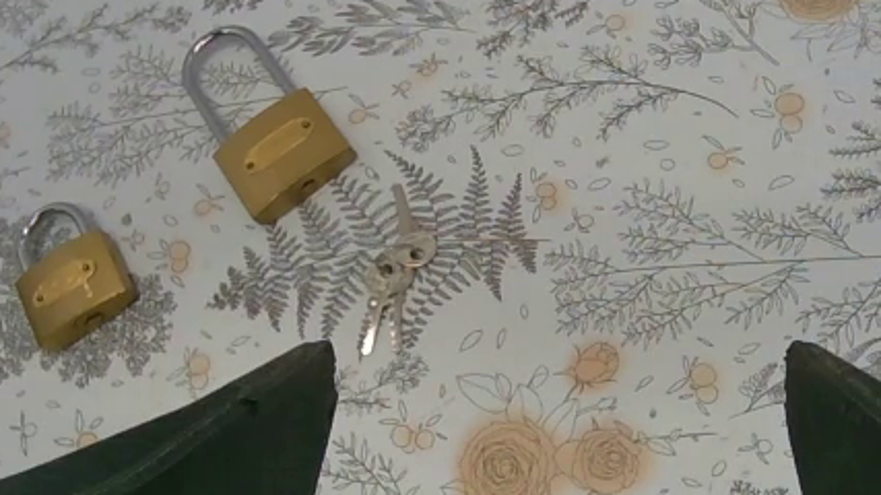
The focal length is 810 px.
[INFO] the brass padlock at x=289, y=151 depth estimate: 38.1 centimetres.
[INFO] the brass padlock at x=289, y=151 horizontal side vs hand: Left.
